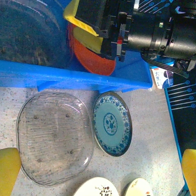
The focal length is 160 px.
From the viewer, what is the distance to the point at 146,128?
53.1cm

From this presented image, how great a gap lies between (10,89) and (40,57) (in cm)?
7.6

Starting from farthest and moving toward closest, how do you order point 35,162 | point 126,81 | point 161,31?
point 126,81 > point 35,162 > point 161,31

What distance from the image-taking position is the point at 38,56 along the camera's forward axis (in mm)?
275

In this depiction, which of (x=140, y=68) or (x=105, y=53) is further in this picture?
(x=140, y=68)

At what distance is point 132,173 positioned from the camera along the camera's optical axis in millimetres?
415

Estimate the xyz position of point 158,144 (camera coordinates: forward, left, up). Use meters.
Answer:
(0.575, -0.218, -0.164)

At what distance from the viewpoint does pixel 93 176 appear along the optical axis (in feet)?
1.044

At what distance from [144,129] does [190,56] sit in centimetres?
33.3

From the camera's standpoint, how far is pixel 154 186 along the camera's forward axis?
1.594 feet

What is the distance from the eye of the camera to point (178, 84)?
76.7cm

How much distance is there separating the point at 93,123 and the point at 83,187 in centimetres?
11.9

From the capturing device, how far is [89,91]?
1.196ft

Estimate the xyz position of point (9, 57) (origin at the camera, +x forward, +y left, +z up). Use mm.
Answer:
(239, 131, 60)

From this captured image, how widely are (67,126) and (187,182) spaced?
0.772 ft

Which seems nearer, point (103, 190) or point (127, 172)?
point (103, 190)

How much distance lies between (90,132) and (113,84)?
117mm

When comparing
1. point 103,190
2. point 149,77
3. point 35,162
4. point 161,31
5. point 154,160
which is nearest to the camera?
point 161,31

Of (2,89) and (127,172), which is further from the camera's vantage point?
(127,172)

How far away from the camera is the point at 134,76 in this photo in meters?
0.412

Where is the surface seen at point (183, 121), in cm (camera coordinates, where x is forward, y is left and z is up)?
(74.6, -39.5, -10.7)

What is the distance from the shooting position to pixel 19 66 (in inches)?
6.02

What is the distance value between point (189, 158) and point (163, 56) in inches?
7.39
